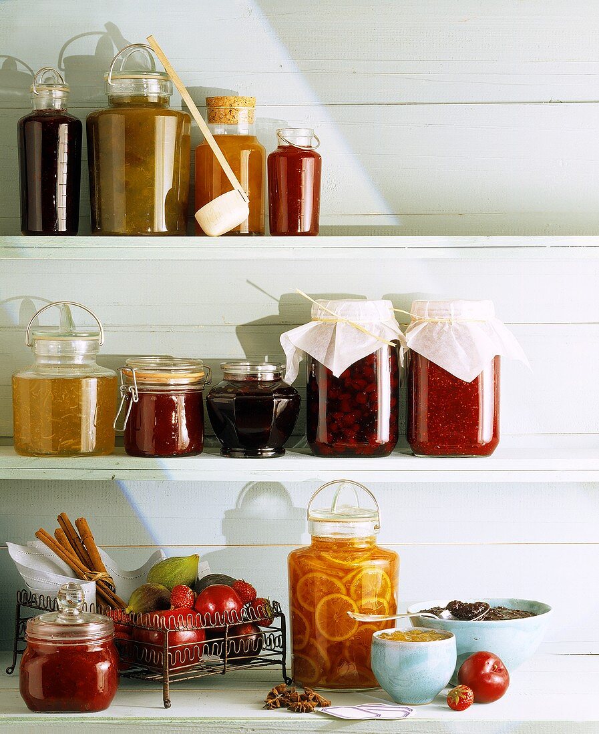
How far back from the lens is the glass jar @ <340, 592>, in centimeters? 169.9 centimeters.
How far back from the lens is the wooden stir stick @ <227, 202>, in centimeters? 174.2 centimeters.
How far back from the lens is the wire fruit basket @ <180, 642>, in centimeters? 168.7 centimeters.
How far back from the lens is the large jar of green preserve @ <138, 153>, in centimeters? 174.2 centimeters.
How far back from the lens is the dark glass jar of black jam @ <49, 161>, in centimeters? 176.7 centimeters.
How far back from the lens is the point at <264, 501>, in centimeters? 190.3 centimeters.
